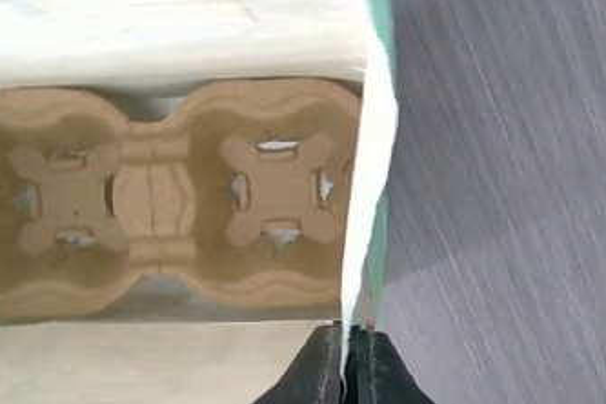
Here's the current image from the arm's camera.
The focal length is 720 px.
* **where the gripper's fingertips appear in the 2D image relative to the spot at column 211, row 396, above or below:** above
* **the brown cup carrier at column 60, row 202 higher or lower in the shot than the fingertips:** higher
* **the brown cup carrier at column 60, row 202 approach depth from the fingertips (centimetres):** 15.9
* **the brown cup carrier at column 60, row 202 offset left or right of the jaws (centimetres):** left 14.6
